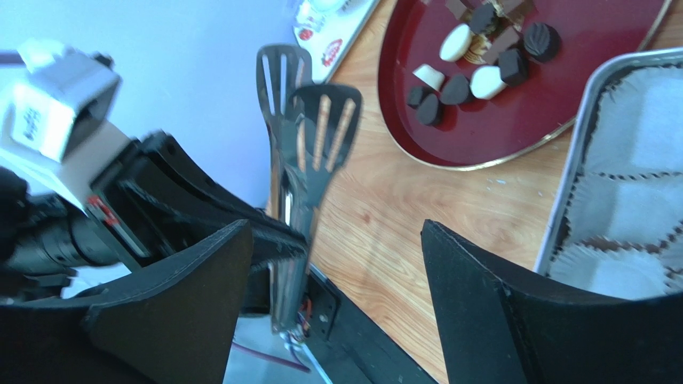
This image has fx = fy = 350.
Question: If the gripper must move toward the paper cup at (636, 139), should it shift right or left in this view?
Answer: right

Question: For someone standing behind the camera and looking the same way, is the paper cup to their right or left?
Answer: right

